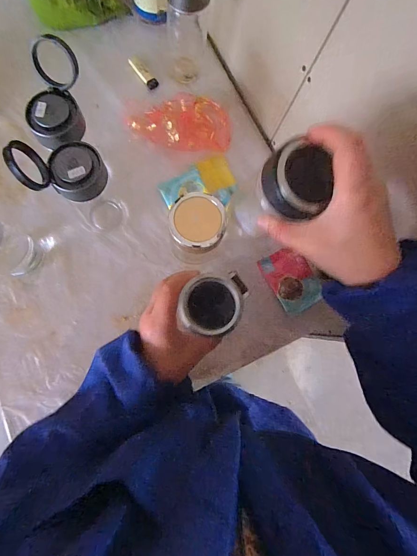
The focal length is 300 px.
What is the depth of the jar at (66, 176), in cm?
42.3
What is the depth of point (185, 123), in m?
0.52
